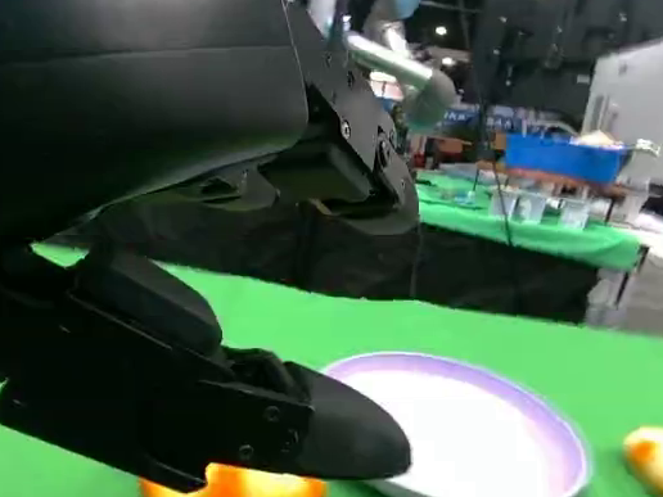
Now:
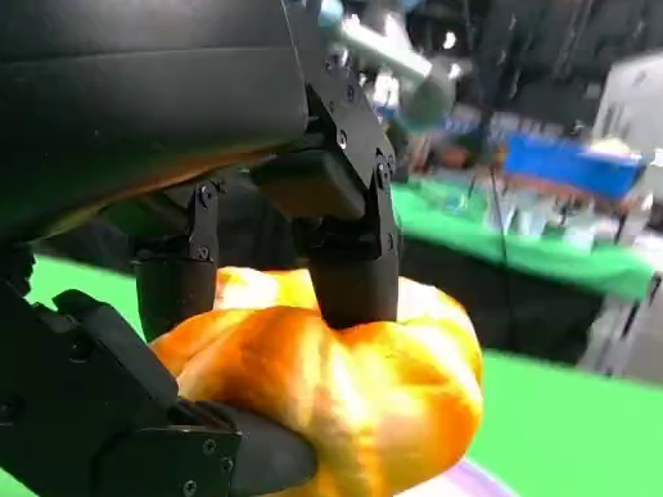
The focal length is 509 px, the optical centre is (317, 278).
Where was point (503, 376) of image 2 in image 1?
[514, 330]
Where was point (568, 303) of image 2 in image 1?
[567, 276]
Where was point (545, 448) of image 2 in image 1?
[549, 373]
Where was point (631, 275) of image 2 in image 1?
[620, 248]
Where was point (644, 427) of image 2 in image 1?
[625, 359]
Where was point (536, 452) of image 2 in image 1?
[543, 375]
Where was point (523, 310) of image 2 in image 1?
[528, 284]
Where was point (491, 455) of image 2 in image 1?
[510, 377]
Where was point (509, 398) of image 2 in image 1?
[520, 343]
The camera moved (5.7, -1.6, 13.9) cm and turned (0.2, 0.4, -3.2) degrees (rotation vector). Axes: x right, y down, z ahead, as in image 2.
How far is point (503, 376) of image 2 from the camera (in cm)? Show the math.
Same point in image 1: (514, 330)
Lens distortion: small
Corrected for the turn = (514, 330) rotated by (-0.2, -0.4, 3.2) degrees = (507, 342)
Shift in y = 342 - 376 = -34 px
Pixels from centre = 342 - 278 = 64 px
Depth = (focal length · move down - pixels from centre · move ahead) / shift = (509 · (-1.6) - 64 · 13.9) / (-34) = (-814.4 - 889.6) / (-34) = -1704 / (-34) = 50.1 cm
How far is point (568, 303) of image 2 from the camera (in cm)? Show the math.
Same point in image 1: (567, 276)
Lens distortion: small
Corrected for the turn = (567, 276) rotated by (-0.2, -0.4, 3.2) degrees = (562, 292)
Shift in y = 292 - 303 = -11 px
Pixels from centre = 292 - 278 = 14 px
Depth = (focal length · move down - pixels from centre · move ahead) / shift = (509 · (-1.6) - 14 · 13.9) / (-11) = (-814.4 - 194.6) / (-11) = -1009 / (-11) = 91.7 cm
